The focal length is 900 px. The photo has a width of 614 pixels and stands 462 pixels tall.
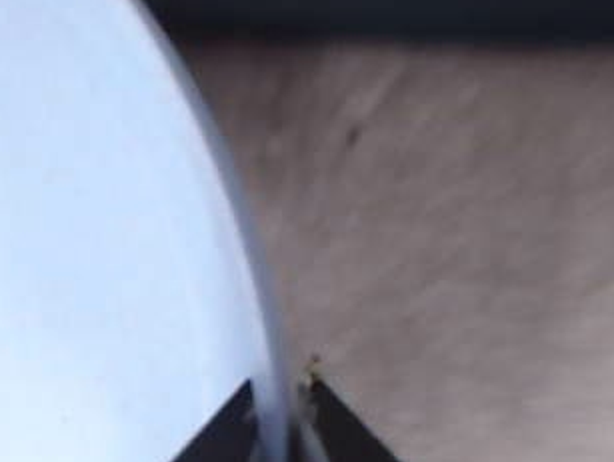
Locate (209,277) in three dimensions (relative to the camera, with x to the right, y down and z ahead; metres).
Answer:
(-0.016, 0.008, 0.150)

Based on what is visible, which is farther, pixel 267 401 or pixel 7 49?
pixel 7 49

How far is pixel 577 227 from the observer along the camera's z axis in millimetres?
229

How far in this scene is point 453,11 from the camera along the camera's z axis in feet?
0.788

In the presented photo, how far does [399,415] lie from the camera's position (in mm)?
245

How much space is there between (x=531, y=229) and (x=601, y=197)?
19 millimetres

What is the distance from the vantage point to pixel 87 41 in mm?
150

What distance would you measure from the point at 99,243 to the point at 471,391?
4.64 inches

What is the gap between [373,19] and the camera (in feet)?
0.816

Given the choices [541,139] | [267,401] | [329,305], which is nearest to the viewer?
[267,401]

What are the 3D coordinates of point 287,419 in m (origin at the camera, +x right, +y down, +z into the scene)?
(-0.003, 0.024, 0.117)

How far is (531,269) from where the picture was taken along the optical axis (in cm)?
23.3

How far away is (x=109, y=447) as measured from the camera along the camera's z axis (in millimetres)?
167

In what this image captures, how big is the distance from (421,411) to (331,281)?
43 millimetres

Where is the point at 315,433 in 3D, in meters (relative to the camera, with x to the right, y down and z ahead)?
(0.001, 0.025, 0.111)

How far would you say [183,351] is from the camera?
0.155 m

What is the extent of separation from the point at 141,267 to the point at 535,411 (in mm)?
121

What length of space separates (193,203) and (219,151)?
0.028 meters

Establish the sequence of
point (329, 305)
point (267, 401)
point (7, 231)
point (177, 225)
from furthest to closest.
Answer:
point (329, 305) > point (7, 231) > point (177, 225) > point (267, 401)

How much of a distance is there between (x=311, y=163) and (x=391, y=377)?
0.064 m

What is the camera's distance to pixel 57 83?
0.157 metres

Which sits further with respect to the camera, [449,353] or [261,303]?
[449,353]
